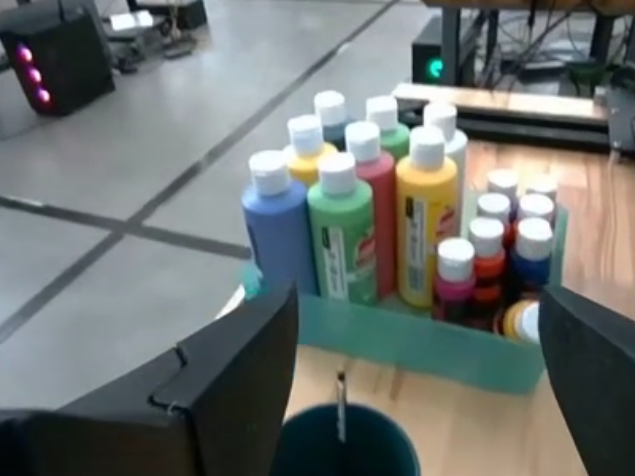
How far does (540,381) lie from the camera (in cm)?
38.8

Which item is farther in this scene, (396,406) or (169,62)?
(169,62)

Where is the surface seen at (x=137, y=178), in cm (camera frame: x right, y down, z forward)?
(-81.0, -27.3, 243.4)

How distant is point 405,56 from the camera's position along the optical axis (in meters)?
3.400

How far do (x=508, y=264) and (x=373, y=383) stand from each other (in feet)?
0.474

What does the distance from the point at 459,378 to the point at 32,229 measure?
2.199 meters

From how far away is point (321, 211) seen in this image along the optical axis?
0.373 meters

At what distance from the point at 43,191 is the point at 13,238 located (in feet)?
1.161

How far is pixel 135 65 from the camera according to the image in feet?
12.047

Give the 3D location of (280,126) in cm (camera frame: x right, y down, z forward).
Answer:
(-18.9, -59.1, 274.1)

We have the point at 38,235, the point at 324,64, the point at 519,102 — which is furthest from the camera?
the point at 324,64

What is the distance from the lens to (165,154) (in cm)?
259.7

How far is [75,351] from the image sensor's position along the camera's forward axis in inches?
64.07

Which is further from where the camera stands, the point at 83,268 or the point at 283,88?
the point at 283,88

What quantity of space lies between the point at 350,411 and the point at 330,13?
15.015 feet

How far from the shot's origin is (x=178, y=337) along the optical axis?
5.310 ft

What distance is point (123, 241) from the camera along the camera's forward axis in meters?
2.054

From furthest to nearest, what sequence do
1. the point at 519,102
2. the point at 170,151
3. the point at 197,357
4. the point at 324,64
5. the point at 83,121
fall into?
the point at 324,64, the point at 83,121, the point at 170,151, the point at 519,102, the point at 197,357

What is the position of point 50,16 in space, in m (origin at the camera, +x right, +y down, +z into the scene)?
(-1.442, -1.206, 2.923)

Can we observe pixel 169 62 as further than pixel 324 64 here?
Yes

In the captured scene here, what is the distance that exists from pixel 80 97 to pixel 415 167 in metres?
3.178

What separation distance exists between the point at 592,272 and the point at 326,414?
0.335 m

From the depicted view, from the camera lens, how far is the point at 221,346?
79mm
